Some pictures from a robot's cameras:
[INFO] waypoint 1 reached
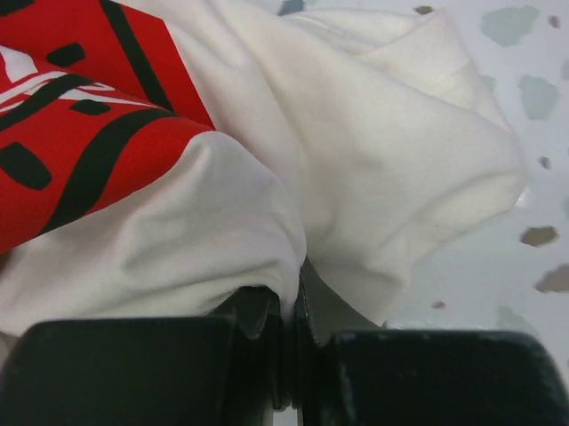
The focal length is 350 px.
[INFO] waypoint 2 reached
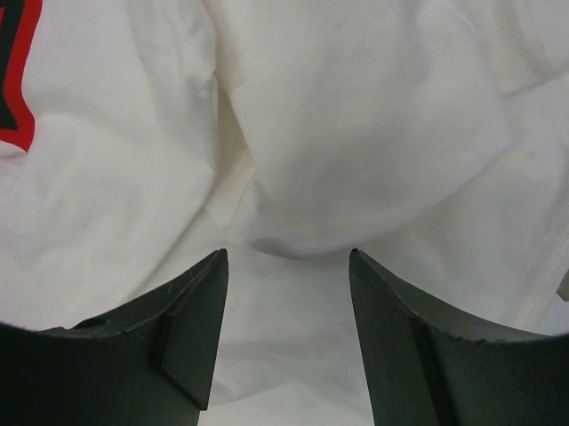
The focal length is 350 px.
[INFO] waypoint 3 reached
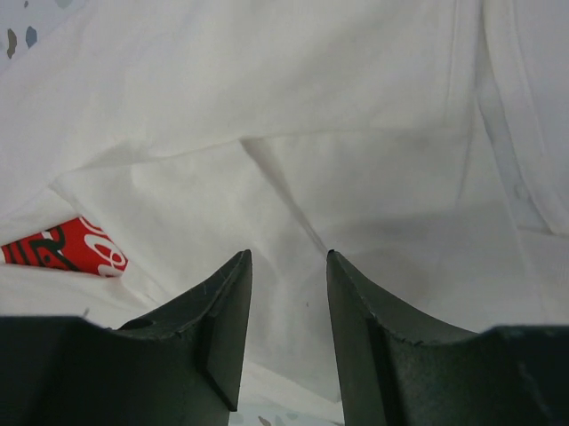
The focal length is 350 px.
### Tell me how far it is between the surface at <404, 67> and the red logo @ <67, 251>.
Approximately 27.4 centimeters

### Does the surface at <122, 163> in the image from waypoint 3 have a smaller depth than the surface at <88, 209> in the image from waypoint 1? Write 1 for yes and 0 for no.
0

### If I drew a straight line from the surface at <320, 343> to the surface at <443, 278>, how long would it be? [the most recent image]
Approximately 8.0 centimeters

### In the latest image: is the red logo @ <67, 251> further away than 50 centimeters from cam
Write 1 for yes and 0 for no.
0

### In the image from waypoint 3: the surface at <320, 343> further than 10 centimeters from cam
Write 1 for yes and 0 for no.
1

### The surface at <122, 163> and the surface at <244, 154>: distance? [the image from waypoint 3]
Approximately 9.3 centimeters

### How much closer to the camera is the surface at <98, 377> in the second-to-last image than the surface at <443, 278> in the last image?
10.9 centimeters

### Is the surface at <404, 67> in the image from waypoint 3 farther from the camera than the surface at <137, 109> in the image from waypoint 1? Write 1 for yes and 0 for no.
1

